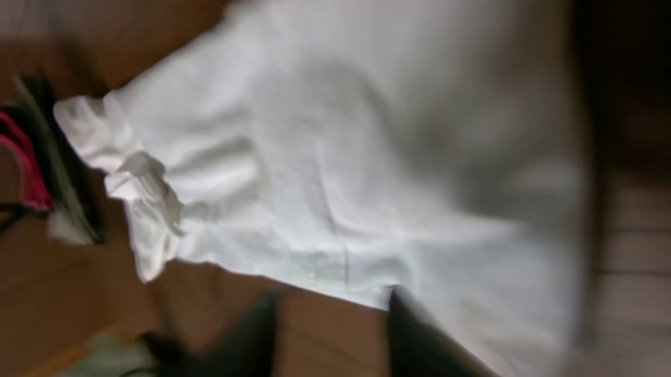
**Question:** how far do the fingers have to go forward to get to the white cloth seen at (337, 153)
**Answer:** Roughly 75 mm.

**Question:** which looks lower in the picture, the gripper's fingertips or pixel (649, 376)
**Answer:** Pixel (649, 376).

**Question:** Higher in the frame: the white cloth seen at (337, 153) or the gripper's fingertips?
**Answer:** The white cloth seen at (337, 153).

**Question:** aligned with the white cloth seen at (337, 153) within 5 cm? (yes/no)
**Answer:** Yes.

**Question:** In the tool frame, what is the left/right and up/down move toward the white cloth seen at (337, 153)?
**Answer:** Right 2 mm; up 21 mm.

